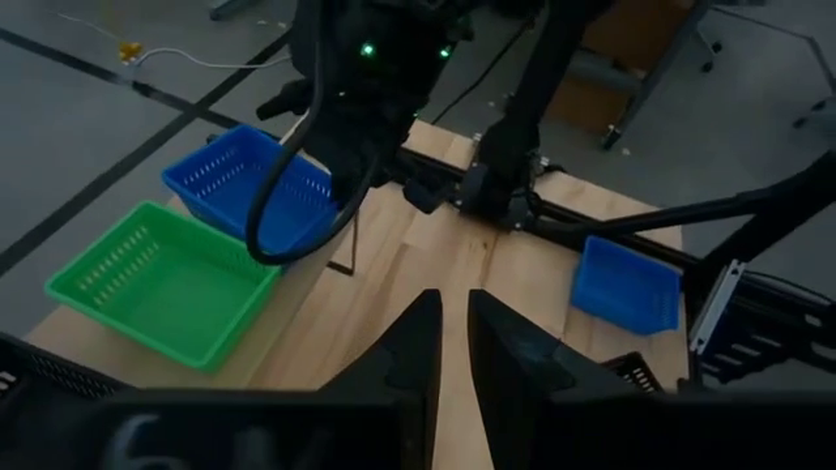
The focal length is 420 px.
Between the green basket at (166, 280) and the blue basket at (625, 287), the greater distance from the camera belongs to the blue basket.
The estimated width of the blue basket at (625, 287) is 159 mm.
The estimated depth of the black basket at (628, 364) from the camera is 572 mm.
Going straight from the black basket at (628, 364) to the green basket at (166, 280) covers 573 mm.
